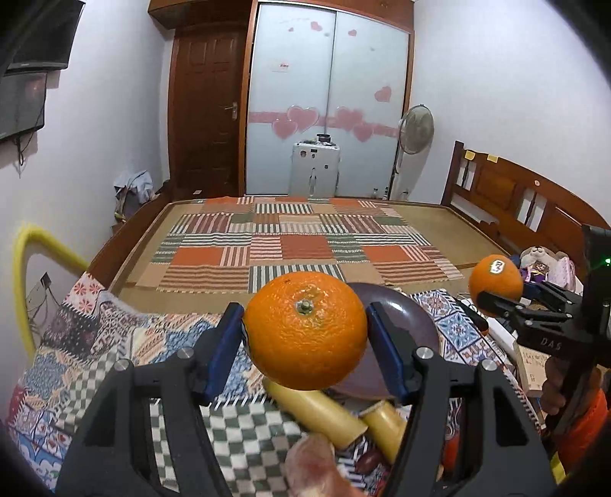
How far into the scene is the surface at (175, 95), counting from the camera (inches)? 74.1 inches
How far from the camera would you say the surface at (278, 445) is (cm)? 16.3 centimeters
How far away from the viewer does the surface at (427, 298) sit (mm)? 370 millimeters
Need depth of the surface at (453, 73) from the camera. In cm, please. 117.9 centimeters
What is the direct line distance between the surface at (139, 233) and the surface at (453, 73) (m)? 2.287 meters
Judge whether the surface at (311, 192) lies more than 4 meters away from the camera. No
